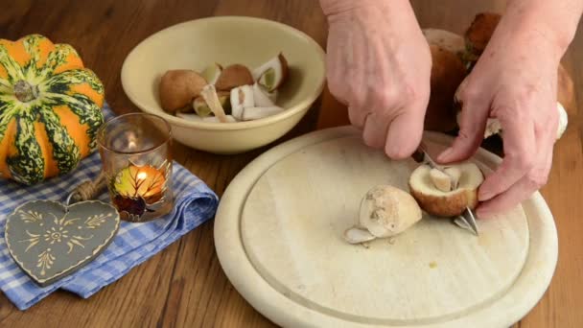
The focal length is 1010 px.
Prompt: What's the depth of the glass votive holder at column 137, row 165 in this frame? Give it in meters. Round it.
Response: Somewhere near 0.87 meters.

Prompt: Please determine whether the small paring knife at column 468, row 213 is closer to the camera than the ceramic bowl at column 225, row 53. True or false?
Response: true

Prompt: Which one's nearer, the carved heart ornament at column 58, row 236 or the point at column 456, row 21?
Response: The carved heart ornament at column 58, row 236 is closer.

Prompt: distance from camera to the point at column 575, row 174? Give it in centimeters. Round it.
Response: I'd say 97 centimeters.

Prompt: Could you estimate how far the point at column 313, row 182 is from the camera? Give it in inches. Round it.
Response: 36 inches.

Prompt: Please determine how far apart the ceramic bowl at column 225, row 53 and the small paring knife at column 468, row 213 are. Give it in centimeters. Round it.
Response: About 34 centimeters.

